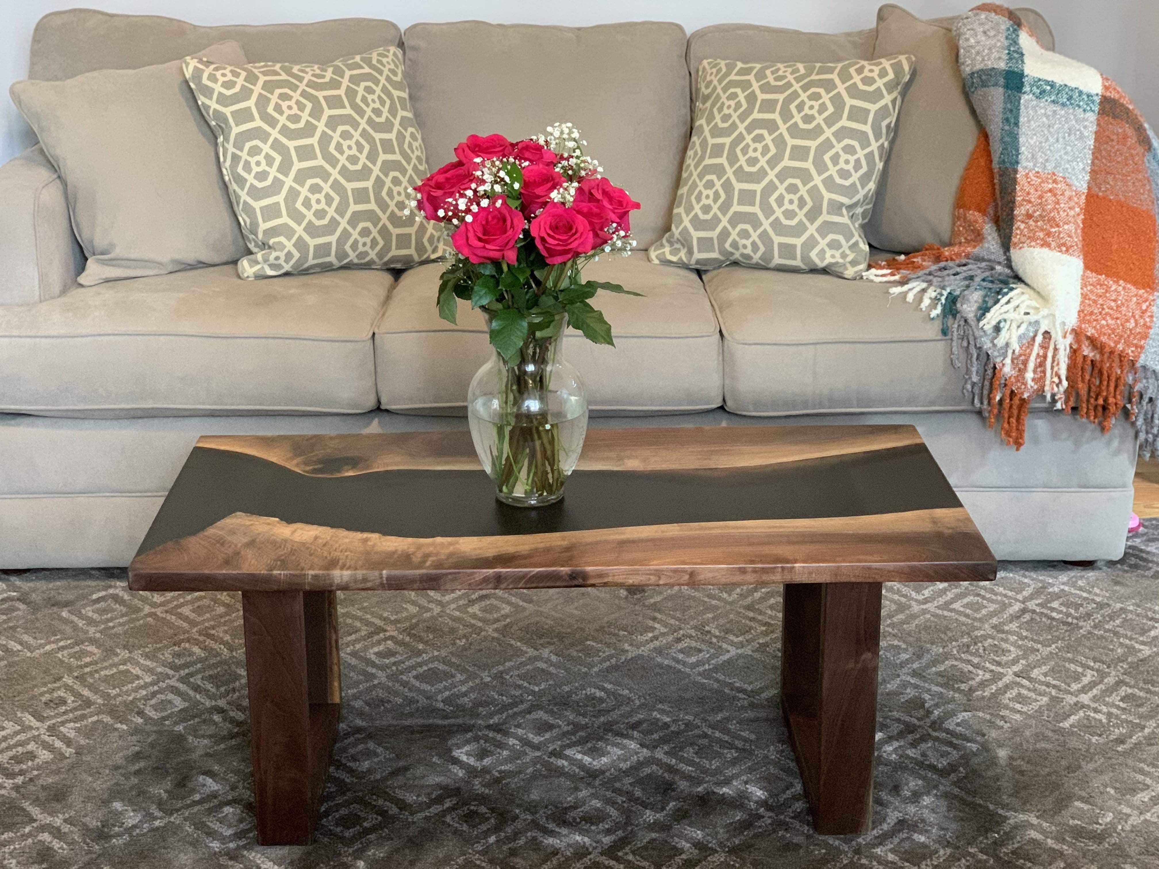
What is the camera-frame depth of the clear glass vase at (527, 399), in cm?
147.8
